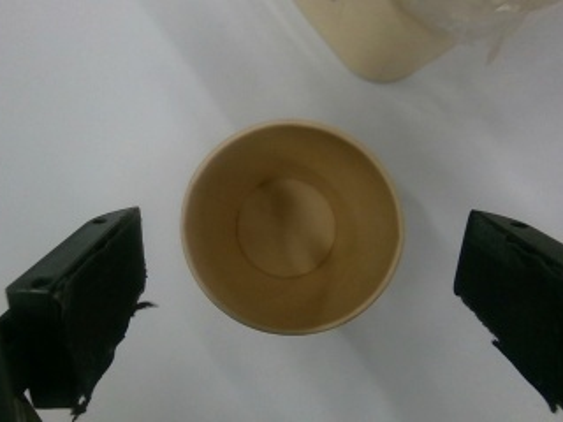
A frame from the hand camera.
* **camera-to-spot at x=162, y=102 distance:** 214 mm
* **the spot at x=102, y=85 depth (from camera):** 214 mm
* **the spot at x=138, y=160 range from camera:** 212 mm
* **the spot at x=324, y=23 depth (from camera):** 198 mm
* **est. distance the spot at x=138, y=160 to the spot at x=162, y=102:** 36 mm
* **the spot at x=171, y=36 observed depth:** 216 mm
